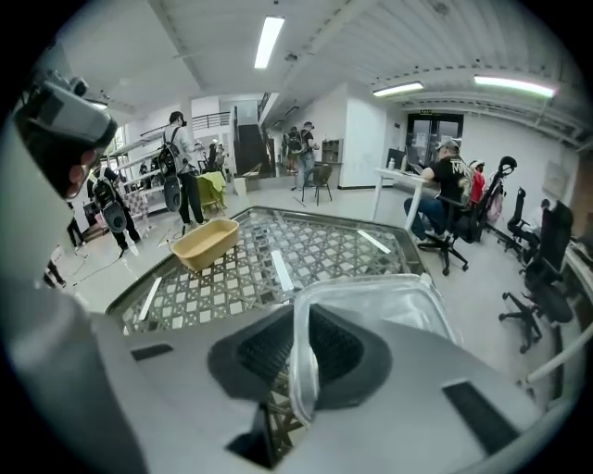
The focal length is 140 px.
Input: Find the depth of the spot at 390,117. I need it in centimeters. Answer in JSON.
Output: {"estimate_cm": 291.3}
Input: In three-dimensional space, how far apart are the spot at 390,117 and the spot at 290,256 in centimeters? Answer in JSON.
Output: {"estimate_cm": 505.6}
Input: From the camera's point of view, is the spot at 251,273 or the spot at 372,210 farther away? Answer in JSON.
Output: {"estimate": "spot at 372,210"}
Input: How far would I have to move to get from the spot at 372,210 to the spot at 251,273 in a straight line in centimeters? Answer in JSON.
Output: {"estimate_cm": 171.7}
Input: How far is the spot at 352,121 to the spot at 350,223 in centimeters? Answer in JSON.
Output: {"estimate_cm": 372.7}
